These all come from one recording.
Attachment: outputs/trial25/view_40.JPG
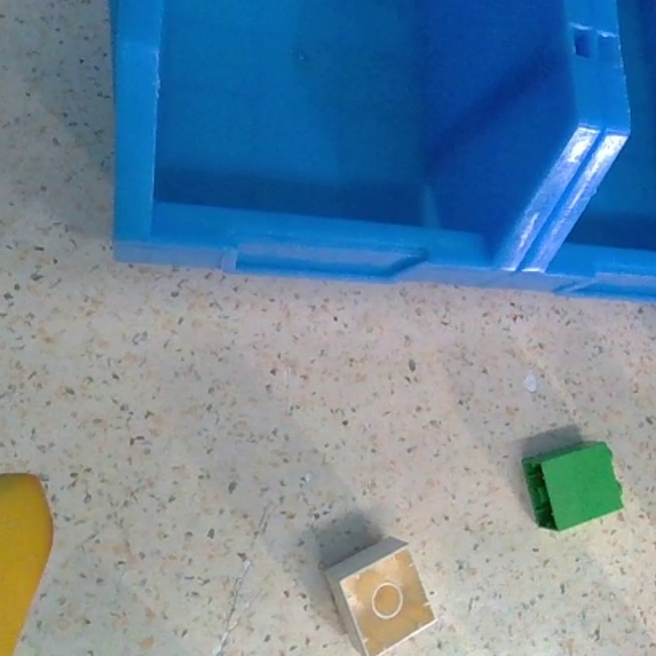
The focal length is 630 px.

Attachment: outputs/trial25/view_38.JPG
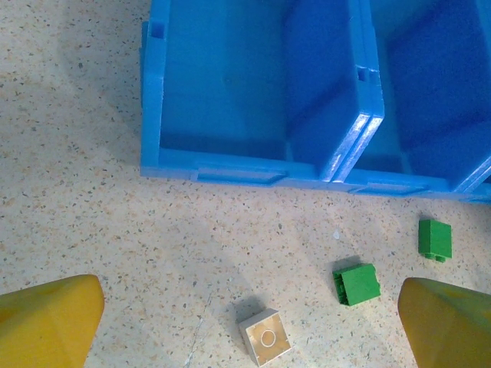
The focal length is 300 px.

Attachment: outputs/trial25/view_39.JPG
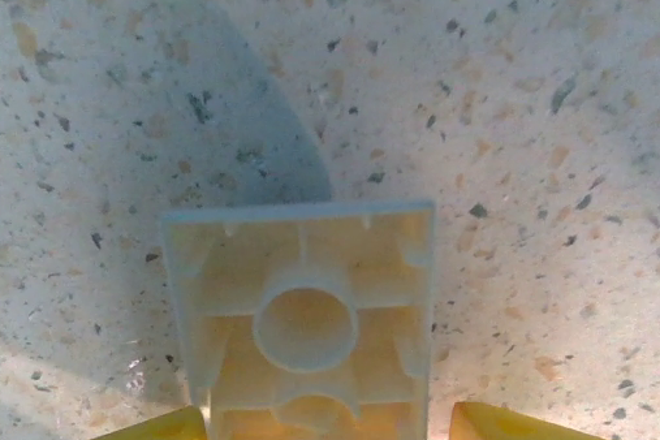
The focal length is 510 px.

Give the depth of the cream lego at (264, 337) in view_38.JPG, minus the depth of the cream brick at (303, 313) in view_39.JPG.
6.4 inches
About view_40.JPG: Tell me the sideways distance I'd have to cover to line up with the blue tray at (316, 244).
0.6 inches to the left
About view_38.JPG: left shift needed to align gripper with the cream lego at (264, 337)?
no
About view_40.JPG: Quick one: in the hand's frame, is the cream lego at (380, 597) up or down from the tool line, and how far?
5.6 inches down
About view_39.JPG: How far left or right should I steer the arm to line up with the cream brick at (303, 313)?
0.2 inches to the left
